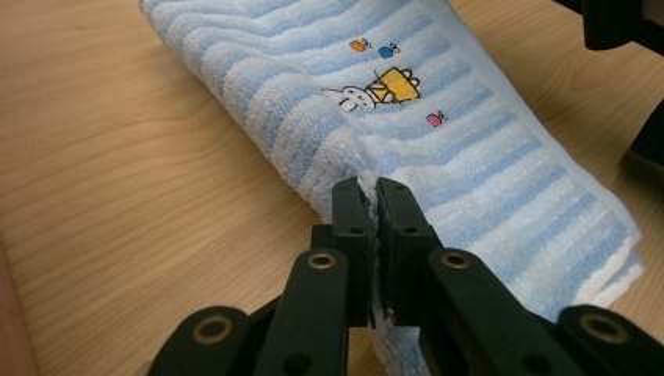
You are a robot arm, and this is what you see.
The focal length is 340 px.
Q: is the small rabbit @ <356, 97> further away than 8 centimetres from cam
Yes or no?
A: Yes.
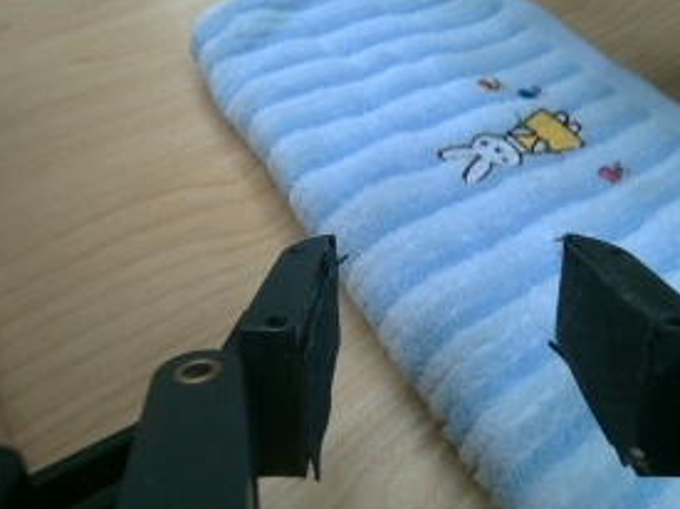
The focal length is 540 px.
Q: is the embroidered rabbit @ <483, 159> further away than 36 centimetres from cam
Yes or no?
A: No.
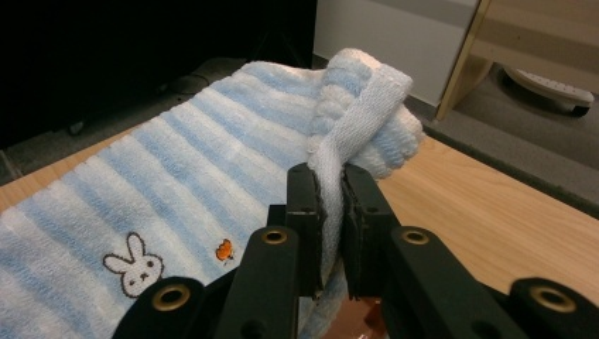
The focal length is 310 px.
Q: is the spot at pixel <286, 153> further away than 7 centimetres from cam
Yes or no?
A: Yes.
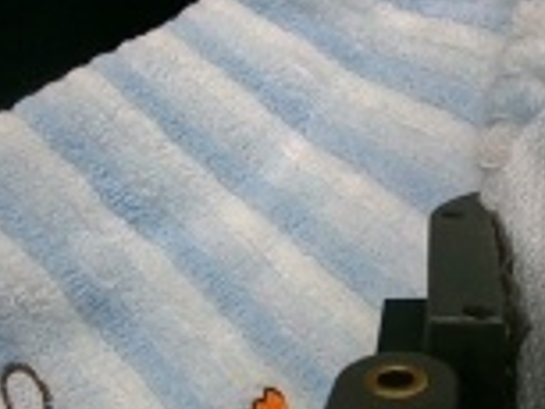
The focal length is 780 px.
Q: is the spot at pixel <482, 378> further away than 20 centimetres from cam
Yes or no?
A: No.
